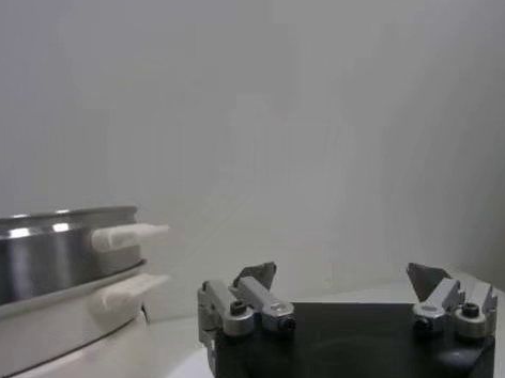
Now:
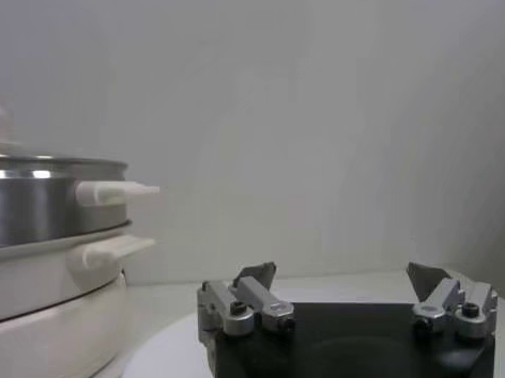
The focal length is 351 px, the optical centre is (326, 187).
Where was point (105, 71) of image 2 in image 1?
[109, 119]
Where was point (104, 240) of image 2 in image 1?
[122, 281]
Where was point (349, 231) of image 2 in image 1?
[356, 245]
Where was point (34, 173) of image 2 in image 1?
[54, 227]
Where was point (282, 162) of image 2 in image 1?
[284, 186]
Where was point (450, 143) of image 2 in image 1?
[445, 149]
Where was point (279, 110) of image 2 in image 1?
[276, 137]
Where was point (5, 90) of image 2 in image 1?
[20, 148]
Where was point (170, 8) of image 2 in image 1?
[164, 53]
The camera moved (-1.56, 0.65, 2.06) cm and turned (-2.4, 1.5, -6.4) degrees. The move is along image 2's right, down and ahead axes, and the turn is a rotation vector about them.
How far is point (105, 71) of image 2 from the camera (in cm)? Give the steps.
In image 1: (109, 119)
Lens distortion: small
With the camera's turn undone = (109, 119) rotated by (2.4, -1.5, 6.4) degrees = (104, 77)
Disparity in y = 77 - 71 = 6 px, too small to triangulate
Depth by eye ≈ 66.2 cm
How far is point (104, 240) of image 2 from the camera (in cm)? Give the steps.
In image 1: (122, 281)
Lens distortion: small
With the camera's turn undone = (122, 281) rotated by (2.4, -1.5, 6.4) degrees = (103, 243)
Disparity in y = 243 - 240 = 3 px, too small to triangulate
Depth by eye ≈ 34.9 cm
